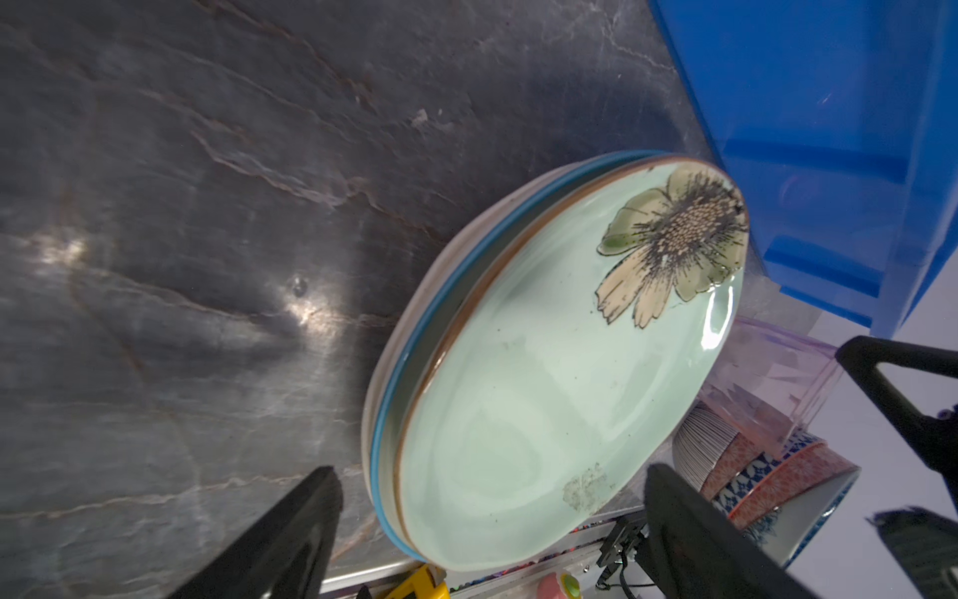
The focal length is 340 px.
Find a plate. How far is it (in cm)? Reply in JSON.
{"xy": [580, 344], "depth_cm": 15.6}
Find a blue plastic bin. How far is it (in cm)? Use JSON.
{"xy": [823, 86], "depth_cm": 12.7}
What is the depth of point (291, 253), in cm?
10.4
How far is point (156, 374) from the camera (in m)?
0.097
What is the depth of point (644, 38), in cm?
14.6
